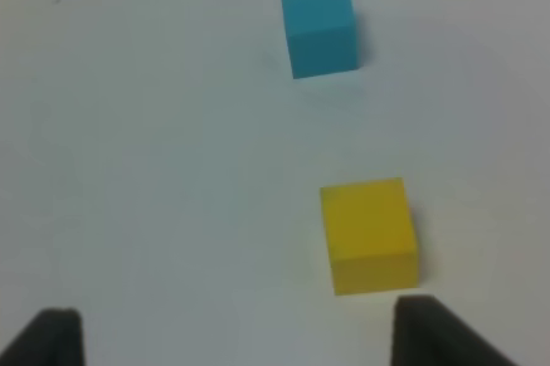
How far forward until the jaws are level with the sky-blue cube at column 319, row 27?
32.6 centimetres
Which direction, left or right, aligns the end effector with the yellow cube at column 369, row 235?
right
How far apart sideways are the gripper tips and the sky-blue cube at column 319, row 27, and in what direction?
right: 6.4 centimetres
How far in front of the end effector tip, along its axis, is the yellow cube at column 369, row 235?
21.3 centimetres
